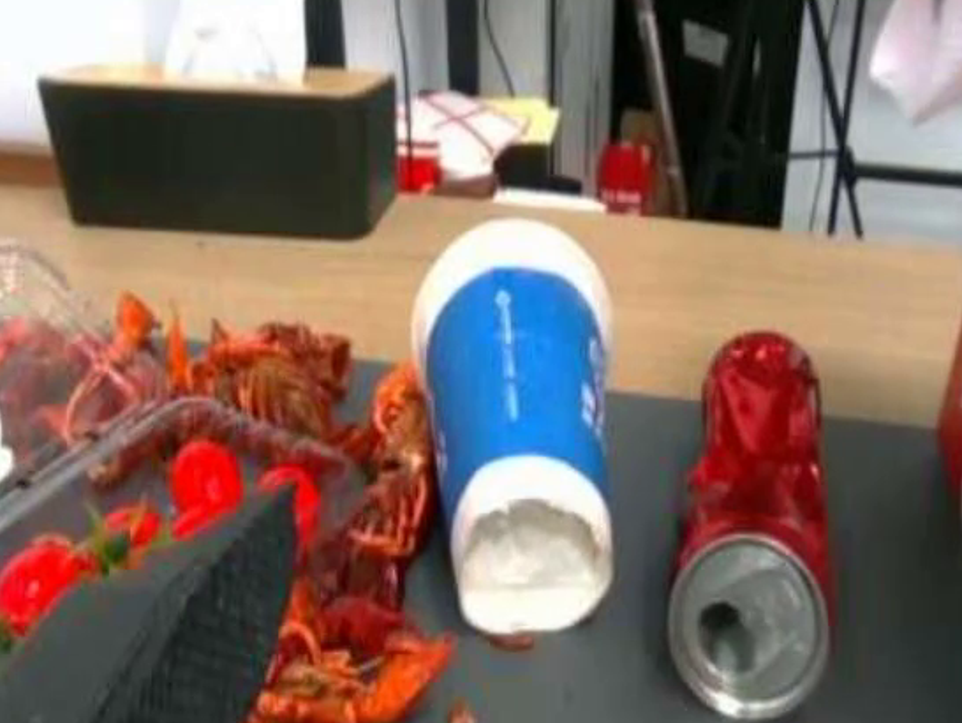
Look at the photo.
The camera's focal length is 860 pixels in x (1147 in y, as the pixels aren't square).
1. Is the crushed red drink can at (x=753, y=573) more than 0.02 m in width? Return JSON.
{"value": true}
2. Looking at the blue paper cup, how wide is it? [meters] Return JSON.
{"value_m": 0.066}
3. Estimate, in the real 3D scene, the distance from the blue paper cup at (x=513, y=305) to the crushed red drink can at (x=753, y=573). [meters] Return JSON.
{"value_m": 0.127}
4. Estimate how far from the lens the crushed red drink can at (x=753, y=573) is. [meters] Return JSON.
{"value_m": 0.285}
